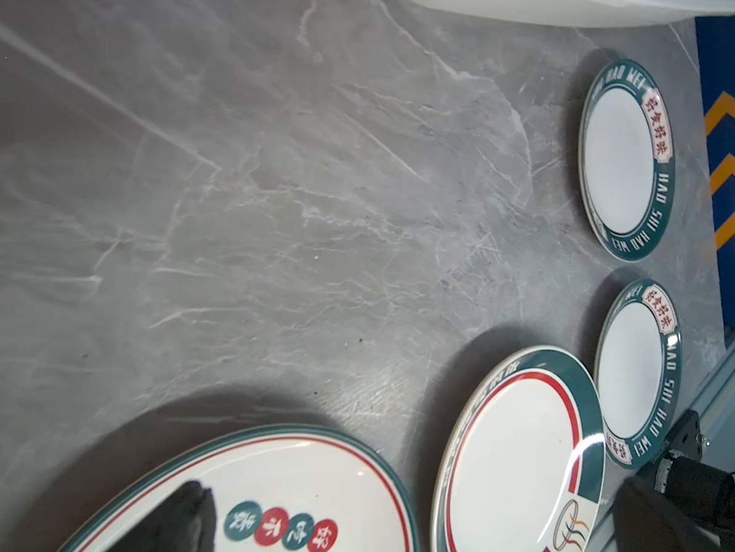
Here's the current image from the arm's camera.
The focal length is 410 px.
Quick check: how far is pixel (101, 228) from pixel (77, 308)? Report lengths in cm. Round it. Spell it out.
three centimetres
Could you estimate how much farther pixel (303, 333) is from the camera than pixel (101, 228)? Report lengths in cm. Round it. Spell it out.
five centimetres
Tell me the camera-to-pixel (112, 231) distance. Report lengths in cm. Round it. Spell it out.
nineteen centimetres
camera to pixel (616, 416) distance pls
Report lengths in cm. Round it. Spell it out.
forty centimetres
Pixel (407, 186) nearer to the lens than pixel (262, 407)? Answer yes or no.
no
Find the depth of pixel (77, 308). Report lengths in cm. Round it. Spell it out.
nineteen centimetres
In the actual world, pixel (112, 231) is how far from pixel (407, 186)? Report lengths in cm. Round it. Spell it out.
sixteen centimetres
